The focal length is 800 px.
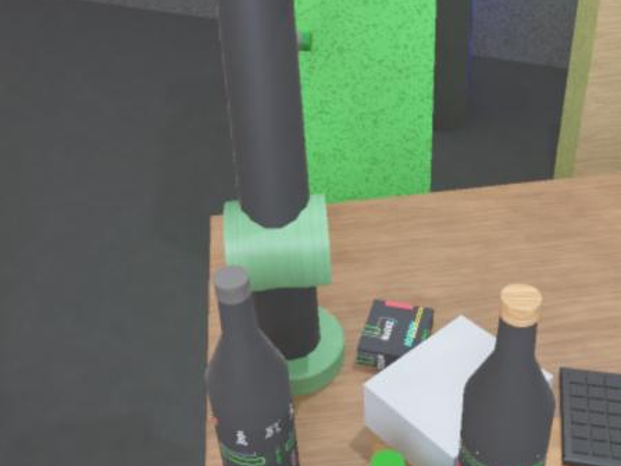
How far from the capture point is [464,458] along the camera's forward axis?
0.71 metres

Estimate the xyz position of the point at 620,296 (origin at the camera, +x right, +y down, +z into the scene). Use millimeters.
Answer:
(398, 82, 1036)

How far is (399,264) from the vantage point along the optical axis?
1.11 m

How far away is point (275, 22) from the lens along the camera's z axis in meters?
0.76

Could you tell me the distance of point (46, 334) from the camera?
2348 millimetres

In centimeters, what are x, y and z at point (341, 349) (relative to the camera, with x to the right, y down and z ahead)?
(3.6, 13.9, 95.0)

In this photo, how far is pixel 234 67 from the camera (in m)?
0.78

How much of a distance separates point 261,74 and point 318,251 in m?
0.19

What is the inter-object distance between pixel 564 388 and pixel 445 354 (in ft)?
0.47

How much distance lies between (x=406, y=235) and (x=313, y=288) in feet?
1.00

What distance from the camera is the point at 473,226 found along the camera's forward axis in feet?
3.84

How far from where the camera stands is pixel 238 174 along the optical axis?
83.0 cm

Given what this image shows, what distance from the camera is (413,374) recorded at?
862 millimetres

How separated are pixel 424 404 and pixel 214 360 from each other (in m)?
0.25

